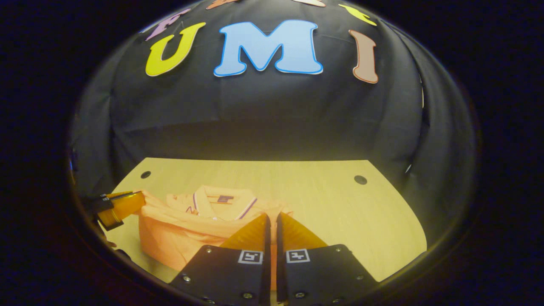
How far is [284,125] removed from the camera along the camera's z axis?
438 mm

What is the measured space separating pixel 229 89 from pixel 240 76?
0.194ft

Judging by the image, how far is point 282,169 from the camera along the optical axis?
1.467 feet

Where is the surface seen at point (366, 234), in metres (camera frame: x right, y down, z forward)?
(0.221, 0.207, 0.210)

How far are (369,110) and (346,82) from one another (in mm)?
156

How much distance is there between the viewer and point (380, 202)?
0.287 meters

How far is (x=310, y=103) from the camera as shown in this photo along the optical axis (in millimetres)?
401

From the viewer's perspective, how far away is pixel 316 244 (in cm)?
7.6

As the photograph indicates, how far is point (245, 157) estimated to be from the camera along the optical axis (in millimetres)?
492

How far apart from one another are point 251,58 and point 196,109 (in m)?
0.275

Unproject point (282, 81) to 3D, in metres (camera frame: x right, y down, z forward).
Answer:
(0.034, -0.266, 0.367)

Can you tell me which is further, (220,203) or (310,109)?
(310,109)

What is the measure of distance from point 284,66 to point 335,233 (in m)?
0.537

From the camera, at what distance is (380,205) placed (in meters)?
0.278

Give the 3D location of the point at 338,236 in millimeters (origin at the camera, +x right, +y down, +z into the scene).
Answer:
(144, 199, 222)

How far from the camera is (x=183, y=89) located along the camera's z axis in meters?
0.358

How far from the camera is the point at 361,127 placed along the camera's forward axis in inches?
17.27

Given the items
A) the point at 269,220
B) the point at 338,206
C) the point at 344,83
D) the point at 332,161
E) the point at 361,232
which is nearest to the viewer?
the point at 269,220

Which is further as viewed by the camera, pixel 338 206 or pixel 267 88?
pixel 267 88

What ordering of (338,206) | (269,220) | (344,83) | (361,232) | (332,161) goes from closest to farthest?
(269,220) → (361,232) → (338,206) → (344,83) → (332,161)

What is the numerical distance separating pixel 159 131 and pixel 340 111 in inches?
28.41

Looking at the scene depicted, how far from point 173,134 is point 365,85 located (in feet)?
2.549

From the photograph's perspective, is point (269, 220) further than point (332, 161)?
No
